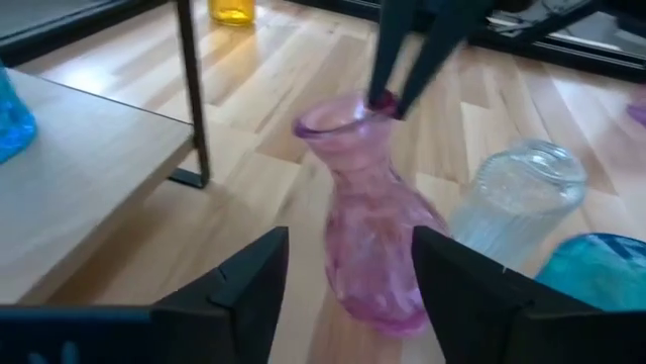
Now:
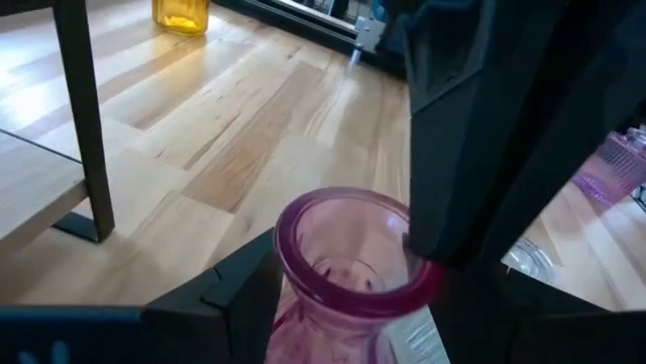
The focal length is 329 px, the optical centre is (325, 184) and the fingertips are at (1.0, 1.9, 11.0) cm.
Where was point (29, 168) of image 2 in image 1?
[153, 131]
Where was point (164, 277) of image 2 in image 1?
[252, 212]
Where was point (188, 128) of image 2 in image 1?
[252, 102]
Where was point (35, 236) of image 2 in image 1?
[157, 185]
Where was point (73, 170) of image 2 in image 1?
[185, 129]
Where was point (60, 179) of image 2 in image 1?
[177, 135]
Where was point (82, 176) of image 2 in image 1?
[192, 132]
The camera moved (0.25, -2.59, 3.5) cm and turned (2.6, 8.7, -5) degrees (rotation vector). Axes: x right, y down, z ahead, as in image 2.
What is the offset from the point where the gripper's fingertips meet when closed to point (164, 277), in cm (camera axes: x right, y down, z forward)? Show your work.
Match in image 1: (252, 212)
Lens distortion: small
Without the rotation = (252, 212) rotated by (-2.6, -8.7, 5) degrees = (194, 220)
Parallax in y = 220 - 277 = -57 px
Pixels from centre = 220 - 184 = 36 px
Depth = (focal length * move down - pixels from centre * move ahead) / parallax = (329 * (-2.59) - 36 * 3.5) / (-57) = (-852.11 - 126) / (-57) = -978.11 / (-57) = 17.2 cm
Right of the camera = (x - centre x) * depth / focal length = (164 - 325) * 17.2 / 329 = -8.4 cm
Down from the camera = (y - centre y) * depth / focal length = (277 - 184) * 17.2 / 329 = 4.9 cm
Offset = (right, down, depth) - fingertips = (-8.4, 4.9, 17.2) - (1.0, 1.9, 11.0) = (-9.4, 3.0, 6.2) cm
Between the fingers? no
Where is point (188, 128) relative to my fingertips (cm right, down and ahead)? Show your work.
Match in image 1: (252, 102)
Lens distortion: small
Without the rotation = (252, 102) rotated by (-2.6, -8.7, 5) degrees = (206, 106)
Parallax in y = 106 - 128 = -22 px
Pixels from centre = 106 - 184 = -78 px
Depth = (focal length * move down - pixels from centre * move ahead) / parallax = (329 * (-2.59) - (-78) * 3.5) / (-22) = (-852.11 - (-273)) / (-22) = -579.11 / (-22) = 26.3 cm
Right of the camera = (x - centre x) * depth / focal length = (188 - 325) * 26.3 / 329 = -11.0 cm
Down from the camera = (y - centre y) * depth / focal length = (128 - 184) * 26.3 / 329 = -4.5 cm
Offset = (right, down, depth) - fingertips = (-11.0, -4.5, 26.3) - (1.0, 1.9, 11.0) = (-12.0, -6.4, 15.3) cm
Between the fingers? no
